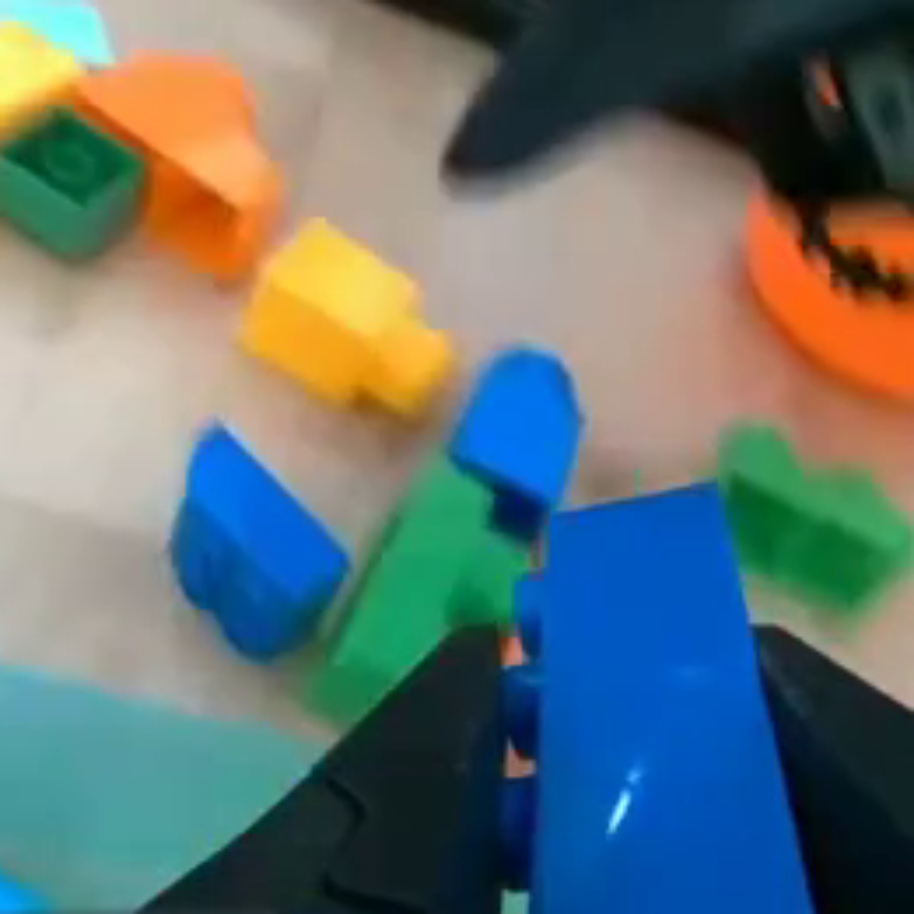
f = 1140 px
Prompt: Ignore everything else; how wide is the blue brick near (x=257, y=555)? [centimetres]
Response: 4.2

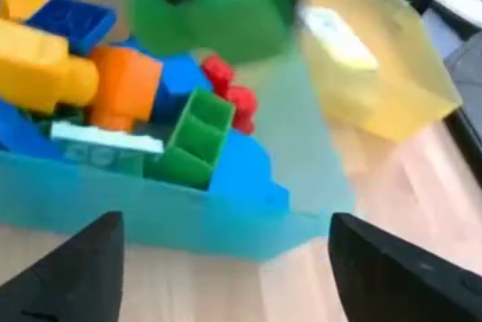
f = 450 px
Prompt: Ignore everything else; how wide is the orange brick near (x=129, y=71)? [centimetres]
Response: 3.3

